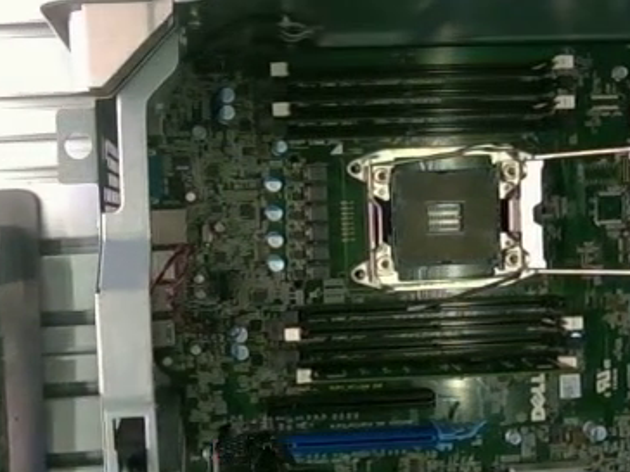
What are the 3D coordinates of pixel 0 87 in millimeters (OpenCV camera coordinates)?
(-170, -81, 352)

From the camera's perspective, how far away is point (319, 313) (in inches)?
14.30

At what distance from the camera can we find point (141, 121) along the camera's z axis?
217mm

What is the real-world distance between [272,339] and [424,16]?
0.17 metres

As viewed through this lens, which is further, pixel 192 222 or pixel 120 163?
pixel 192 222

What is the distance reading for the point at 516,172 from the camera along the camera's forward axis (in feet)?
1.24

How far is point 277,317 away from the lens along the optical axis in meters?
0.36

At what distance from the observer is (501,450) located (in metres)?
0.38

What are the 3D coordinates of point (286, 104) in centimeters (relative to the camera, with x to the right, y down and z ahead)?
(-1.5, -6.6, 34.5)

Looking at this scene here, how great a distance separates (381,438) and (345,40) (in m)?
0.21

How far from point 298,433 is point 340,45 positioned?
20.4 cm

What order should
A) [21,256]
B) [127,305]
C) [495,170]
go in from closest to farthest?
[127,305] → [21,256] → [495,170]

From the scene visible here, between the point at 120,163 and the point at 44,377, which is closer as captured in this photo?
the point at 120,163

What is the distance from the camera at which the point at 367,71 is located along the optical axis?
364mm

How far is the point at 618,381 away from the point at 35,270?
1.067 feet

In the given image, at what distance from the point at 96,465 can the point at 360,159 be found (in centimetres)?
22.2

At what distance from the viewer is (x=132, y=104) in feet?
0.71

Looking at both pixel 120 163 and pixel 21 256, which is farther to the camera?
pixel 21 256

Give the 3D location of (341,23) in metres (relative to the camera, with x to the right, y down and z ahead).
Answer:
(0.011, -0.097, 0.317)

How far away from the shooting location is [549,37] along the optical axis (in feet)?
1.22

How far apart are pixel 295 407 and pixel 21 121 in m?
0.21

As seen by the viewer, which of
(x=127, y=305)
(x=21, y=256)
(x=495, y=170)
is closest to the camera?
(x=127, y=305)

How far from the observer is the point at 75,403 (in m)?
0.36
